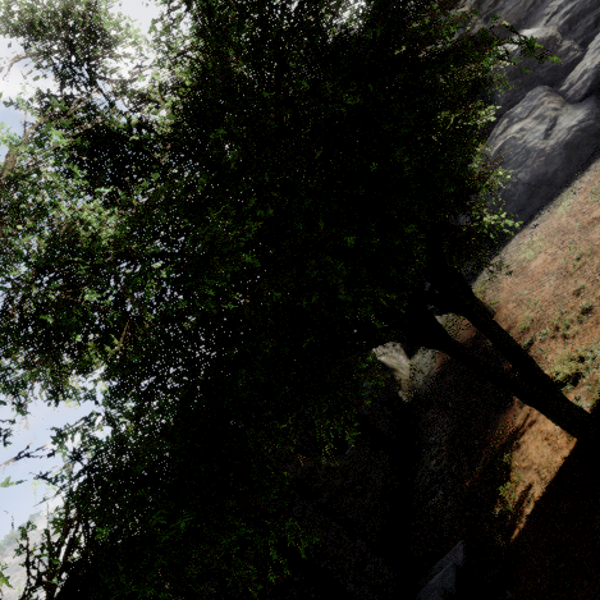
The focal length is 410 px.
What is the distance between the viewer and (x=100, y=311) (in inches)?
232

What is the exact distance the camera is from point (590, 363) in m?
8.88

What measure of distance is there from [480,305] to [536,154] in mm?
7550

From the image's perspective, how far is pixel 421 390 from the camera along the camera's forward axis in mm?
16764

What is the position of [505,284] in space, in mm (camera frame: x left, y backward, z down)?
(-7943, -15579, -621)

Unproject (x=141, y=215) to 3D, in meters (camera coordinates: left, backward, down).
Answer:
(1.98, -5.12, -1.07)

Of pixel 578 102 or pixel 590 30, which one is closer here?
pixel 578 102

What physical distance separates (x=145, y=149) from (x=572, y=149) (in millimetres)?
16564

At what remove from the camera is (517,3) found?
1909 cm

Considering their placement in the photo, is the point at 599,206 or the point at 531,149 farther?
the point at 531,149

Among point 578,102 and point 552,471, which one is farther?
point 578,102

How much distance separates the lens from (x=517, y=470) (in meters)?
9.07

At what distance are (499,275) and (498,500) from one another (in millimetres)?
10030

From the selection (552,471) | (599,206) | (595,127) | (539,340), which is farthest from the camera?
(595,127)

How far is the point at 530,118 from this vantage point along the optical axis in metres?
17.6

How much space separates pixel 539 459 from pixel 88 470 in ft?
29.5

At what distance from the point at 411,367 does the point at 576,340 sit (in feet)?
33.3

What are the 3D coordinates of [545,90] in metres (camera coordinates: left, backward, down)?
(-10.78, -17.33, -9.23)

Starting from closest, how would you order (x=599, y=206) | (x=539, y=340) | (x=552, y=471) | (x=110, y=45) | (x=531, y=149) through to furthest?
(x=110, y=45)
(x=552, y=471)
(x=539, y=340)
(x=599, y=206)
(x=531, y=149)

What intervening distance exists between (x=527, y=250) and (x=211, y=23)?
13.9 metres

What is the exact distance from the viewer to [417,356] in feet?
65.3

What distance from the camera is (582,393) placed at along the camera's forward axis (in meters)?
8.63

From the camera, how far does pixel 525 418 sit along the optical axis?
985 centimetres
